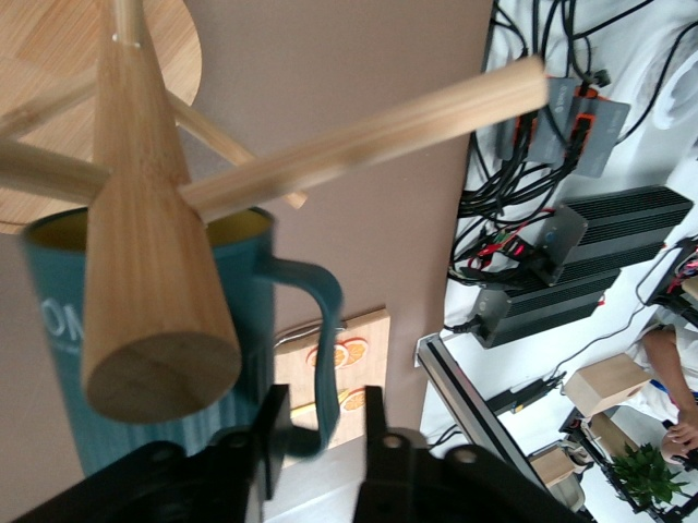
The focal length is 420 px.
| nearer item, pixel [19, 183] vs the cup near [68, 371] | pixel [19, 183] |
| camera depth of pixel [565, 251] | 60.6 centimeters |
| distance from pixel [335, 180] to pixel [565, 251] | 38.1 centimeters |
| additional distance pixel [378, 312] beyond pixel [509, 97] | 49.7 centimeters |
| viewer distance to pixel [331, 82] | 35.0 centimeters |
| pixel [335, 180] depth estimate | 41.4 centimeters |
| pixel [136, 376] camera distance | 6.7 centimeters |
